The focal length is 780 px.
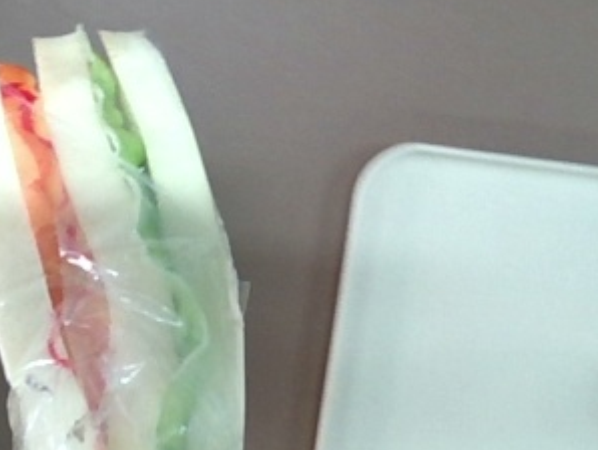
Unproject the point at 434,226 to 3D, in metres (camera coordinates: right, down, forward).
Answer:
(0.074, 0.000, 0.450)

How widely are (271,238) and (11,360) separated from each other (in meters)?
0.307

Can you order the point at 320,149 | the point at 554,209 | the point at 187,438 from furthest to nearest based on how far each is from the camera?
the point at 554,209 > the point at 320,149 > the point at 187,438

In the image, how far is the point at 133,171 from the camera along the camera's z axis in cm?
15.3

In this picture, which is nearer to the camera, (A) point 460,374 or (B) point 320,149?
(B) point 320,149

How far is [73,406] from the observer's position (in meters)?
0.123

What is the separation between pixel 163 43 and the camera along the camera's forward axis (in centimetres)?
40.6

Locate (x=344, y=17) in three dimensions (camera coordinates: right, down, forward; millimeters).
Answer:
(23, -113, 426)

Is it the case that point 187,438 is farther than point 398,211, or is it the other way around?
point 398,211

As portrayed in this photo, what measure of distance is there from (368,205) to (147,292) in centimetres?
31.2

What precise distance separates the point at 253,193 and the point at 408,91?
4.03 inches

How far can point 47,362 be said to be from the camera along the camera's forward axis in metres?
0.128

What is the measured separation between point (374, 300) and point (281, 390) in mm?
73

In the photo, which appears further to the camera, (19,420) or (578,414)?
(578,414)

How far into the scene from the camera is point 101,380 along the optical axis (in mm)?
125

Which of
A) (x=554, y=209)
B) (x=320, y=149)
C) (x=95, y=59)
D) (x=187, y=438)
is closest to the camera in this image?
(x=187, y=438)

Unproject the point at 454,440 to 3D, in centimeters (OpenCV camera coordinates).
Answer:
(8.9, 12.5, 47.1)

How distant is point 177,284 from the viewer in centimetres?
13.8

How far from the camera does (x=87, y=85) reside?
0.164 metres

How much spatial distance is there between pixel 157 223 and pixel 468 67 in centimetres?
33.2

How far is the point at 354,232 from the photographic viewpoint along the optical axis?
0.438 meters

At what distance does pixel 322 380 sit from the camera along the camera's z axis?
0.452 m

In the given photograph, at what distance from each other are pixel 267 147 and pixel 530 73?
0.154m
